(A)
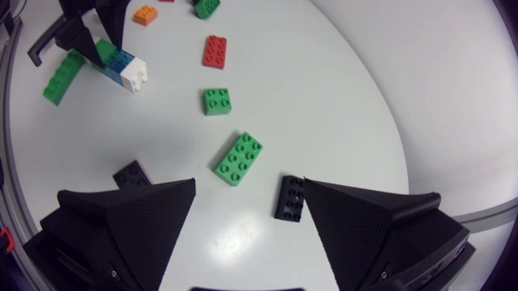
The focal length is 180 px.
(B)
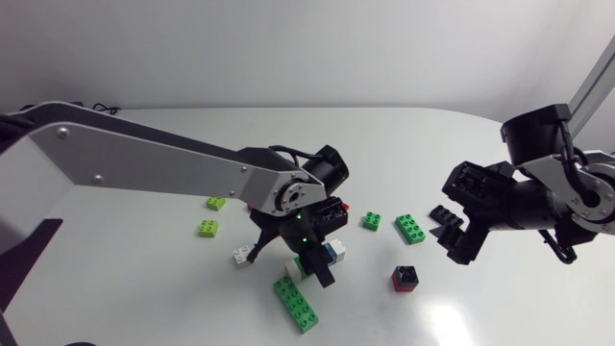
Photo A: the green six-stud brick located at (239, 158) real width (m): 0.031
